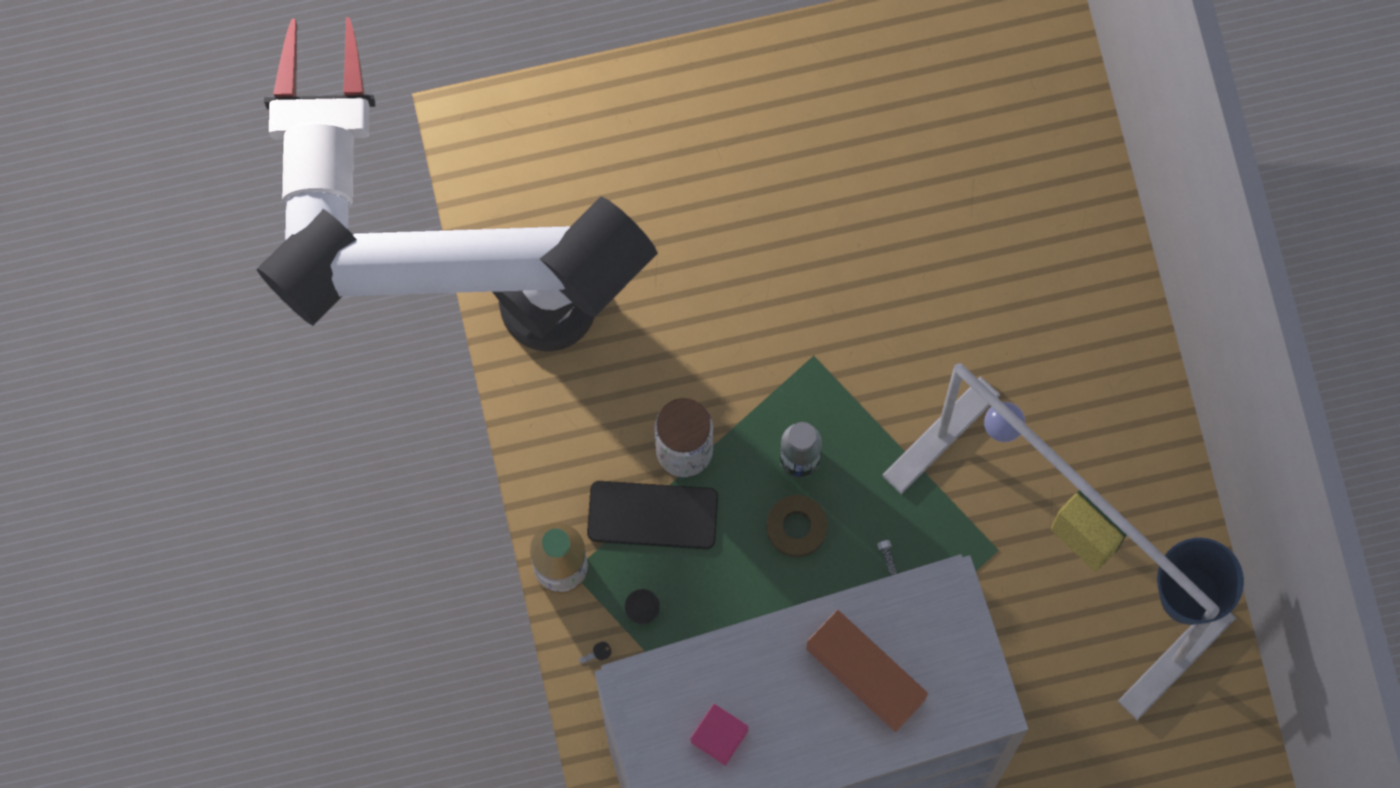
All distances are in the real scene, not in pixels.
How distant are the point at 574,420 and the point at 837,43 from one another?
538 millimetres

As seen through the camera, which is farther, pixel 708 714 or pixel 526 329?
pixel 526 329

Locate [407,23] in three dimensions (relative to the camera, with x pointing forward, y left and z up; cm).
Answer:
(547.8, 41.1, 52.1)

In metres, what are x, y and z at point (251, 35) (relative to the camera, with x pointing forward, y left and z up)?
(5.475, 0.630, 0.504)

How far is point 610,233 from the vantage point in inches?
154.78

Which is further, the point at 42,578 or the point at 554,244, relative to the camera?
the point at 42,578

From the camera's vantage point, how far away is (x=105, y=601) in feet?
17.38

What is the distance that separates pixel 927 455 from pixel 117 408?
1440 millimetres

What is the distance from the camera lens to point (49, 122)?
5.45 m

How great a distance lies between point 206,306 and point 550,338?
1125 millimetres

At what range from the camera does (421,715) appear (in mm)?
5260

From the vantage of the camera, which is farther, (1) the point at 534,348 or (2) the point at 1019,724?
(1) the point at 534,348

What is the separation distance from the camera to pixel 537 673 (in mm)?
5272

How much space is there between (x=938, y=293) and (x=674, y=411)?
370 mm

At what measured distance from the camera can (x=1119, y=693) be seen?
14.212 ft

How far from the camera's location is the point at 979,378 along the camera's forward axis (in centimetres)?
440.0

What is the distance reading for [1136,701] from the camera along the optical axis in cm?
431.6

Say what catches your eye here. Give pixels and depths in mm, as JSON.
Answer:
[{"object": "ball", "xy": [1002, 425], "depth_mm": 4079}]
